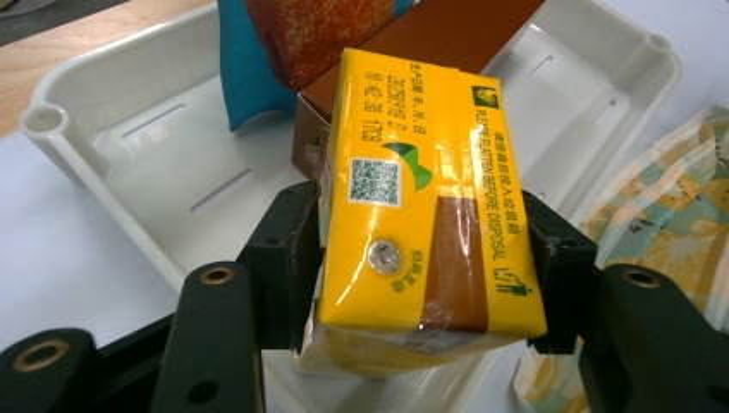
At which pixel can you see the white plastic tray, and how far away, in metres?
[147,164], 0.181 metres

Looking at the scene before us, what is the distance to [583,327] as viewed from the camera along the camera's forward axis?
0.07 m

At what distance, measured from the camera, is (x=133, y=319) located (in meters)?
0.15

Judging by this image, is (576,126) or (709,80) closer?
(576,126)

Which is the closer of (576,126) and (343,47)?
(343,47)

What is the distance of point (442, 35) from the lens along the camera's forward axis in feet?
0.60

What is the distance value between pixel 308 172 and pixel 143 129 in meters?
0.09

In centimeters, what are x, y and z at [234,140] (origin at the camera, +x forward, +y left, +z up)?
(19.6, 6.8, 3.5)

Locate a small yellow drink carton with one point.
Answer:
(425, 214)

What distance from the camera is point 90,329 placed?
0.483 ft

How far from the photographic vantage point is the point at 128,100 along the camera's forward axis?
18.5cm

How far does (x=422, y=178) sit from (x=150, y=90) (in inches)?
7.13

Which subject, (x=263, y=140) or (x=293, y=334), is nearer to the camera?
(x=293, y=334)

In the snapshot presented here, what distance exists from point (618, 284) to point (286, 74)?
15.9cm

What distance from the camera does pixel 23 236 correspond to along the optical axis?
0.16 meters

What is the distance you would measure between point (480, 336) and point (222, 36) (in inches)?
5.54

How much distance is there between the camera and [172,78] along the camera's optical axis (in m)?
0.20

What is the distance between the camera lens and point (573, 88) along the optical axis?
0.27 m

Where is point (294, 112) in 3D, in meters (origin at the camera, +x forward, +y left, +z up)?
(0.207, 0.039, 0.052)
